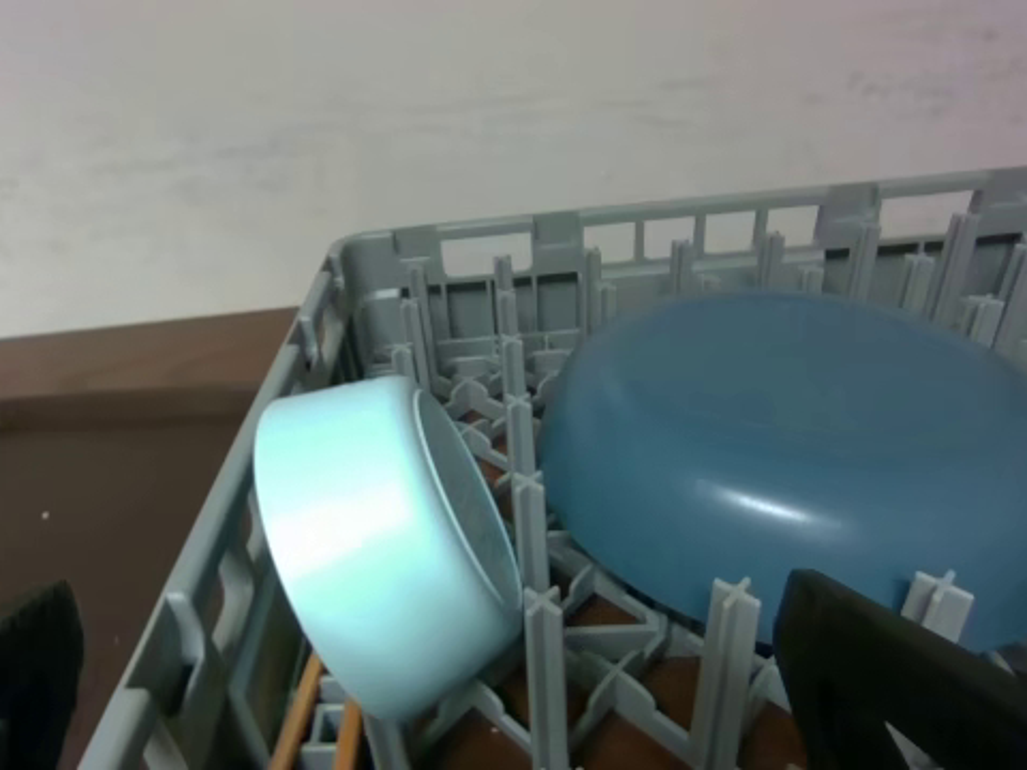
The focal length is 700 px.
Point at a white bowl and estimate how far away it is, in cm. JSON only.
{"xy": [390, 544], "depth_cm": 19.0}
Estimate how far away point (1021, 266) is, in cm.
41.6
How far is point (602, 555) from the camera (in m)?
0.251
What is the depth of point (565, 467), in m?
0.266
